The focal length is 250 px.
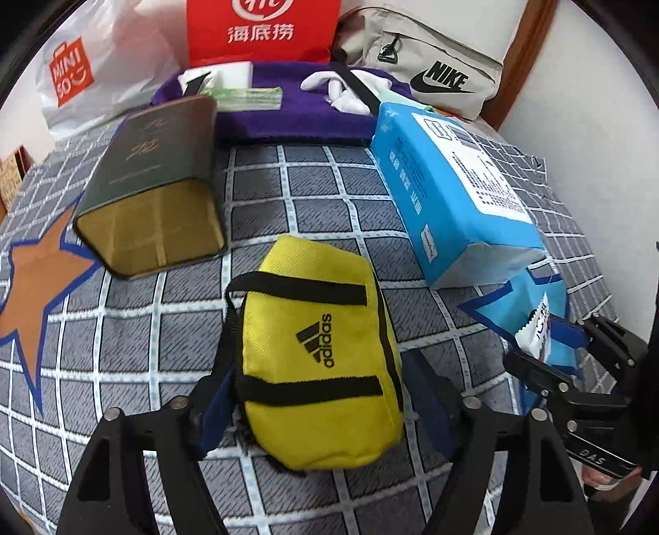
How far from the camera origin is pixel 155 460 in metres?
0.082

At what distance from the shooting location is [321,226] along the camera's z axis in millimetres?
163

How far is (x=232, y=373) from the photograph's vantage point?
0.092 metres

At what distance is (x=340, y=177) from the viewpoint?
19.1cm

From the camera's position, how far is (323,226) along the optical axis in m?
0.164

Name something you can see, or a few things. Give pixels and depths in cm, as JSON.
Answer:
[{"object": "yellow pouch", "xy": [317, 354], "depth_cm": 10.4}, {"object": "grey checked bedsheet", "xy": [309, 181], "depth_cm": 18.5}, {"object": "blue plastic-wrapped tissue pack", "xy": [453, 198], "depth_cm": 12.1}]

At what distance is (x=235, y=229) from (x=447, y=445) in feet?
0.523

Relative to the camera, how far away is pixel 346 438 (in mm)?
90

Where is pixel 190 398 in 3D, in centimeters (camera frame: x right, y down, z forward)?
(-4.7, 3.9, 7.2)

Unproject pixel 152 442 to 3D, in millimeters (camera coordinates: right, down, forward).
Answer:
(-55, 50, 55)

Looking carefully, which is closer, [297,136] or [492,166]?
[492,166]

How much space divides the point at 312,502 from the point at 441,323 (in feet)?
0.411

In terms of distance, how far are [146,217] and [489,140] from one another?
0.517 meters

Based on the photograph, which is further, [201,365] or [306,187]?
[306,187]

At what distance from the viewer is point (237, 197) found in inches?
6.55

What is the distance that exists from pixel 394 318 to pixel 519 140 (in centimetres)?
70.2

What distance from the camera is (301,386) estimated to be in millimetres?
96

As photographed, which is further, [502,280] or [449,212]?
[502,280]
